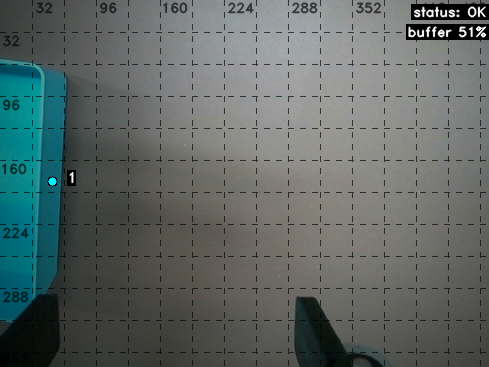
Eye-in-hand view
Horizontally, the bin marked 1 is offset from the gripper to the left.
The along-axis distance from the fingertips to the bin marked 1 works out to 357 mm.
